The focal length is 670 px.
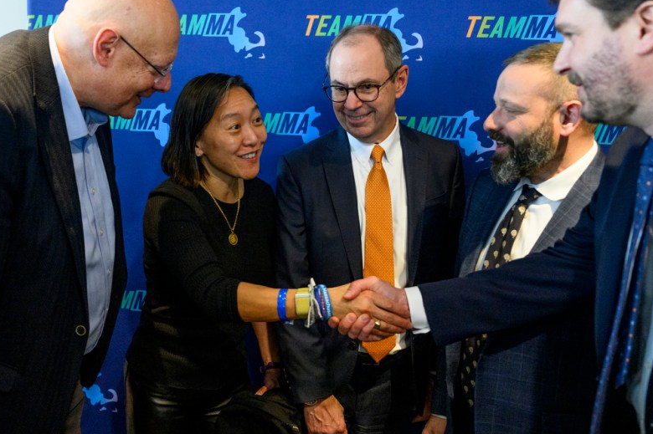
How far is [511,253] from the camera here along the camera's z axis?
2.18 metres

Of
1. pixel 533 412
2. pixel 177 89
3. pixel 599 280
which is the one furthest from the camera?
pixel 177 89

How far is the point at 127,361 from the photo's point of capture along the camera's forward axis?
8.53 ft

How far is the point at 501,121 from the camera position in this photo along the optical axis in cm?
232

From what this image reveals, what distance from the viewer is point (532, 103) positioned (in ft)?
7.39

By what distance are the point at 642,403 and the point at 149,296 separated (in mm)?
1715

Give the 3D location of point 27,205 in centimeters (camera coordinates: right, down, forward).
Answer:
(-73, -3, 160)

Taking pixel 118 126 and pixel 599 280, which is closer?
pixel 599 280

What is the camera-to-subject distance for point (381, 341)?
2589 mm

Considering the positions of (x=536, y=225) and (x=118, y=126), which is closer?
(x=536, y=225)

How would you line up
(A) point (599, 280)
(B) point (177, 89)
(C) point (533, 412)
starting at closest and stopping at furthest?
(A) point (599, 280), (C) point (533, 412), (B) point (177, 89)

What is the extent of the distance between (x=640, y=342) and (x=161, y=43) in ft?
4.78

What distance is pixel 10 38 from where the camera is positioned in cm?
174

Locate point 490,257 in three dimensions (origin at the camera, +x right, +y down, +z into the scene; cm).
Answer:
(53, 13, 223)

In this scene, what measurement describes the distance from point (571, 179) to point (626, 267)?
691mm

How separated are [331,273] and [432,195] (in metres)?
0.50

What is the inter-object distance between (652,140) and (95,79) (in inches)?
55.2

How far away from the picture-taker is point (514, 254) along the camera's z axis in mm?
2176

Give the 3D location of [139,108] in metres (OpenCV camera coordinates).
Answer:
(-0.90, -0.52, 3.17)

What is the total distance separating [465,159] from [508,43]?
0.54 m

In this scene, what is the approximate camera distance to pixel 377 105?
2616 millimetres

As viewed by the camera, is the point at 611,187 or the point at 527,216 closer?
the point at 611,187

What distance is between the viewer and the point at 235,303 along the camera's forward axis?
223cm
